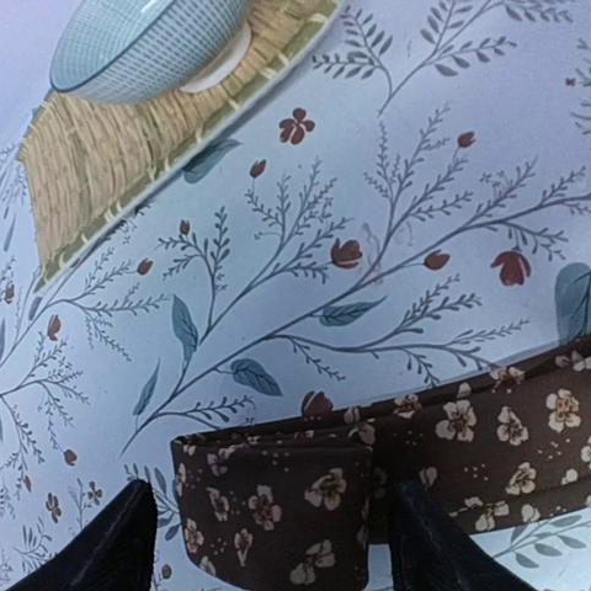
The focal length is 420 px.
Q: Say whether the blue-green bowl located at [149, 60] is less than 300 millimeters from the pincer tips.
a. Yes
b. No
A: a
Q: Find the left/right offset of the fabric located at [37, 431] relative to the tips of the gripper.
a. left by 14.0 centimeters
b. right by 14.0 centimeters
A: a
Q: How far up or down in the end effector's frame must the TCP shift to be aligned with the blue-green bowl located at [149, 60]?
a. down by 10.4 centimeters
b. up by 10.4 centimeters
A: b
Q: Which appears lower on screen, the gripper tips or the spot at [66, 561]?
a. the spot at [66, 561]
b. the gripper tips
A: a
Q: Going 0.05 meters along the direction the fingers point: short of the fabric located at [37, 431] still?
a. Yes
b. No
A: a
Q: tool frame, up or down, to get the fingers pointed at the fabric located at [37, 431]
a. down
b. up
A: a
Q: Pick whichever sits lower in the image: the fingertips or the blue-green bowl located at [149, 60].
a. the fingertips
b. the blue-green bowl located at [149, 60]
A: a
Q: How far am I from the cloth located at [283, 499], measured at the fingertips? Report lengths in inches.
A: 0.3 inches.
